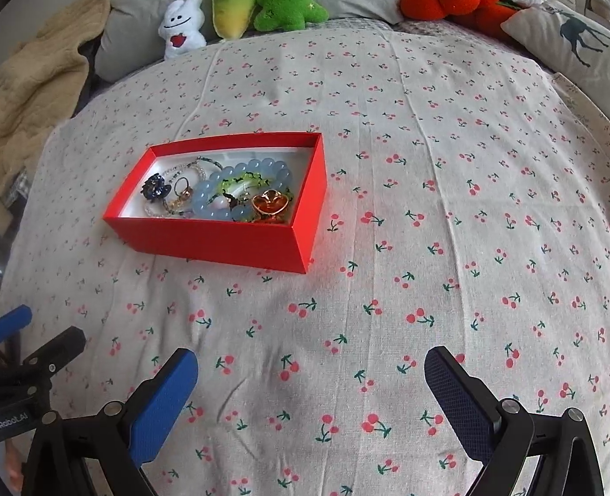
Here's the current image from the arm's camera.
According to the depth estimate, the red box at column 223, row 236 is 0.17 m from the camera.
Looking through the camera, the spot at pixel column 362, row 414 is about 0.14 m away.
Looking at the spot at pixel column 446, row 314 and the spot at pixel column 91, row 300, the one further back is the spot at pixel column 91, row 300.
